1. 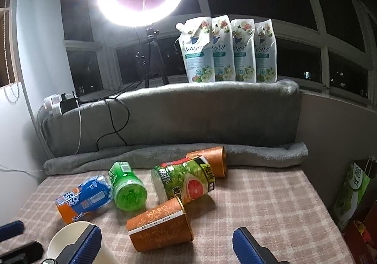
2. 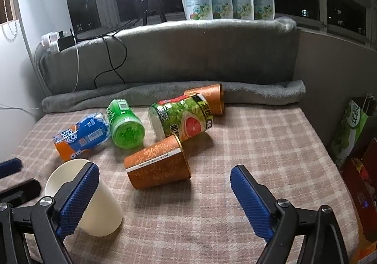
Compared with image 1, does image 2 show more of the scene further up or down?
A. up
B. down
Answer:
B
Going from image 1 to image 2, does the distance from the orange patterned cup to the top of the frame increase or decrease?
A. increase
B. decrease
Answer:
B
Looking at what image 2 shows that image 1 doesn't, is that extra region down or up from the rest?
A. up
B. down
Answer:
B
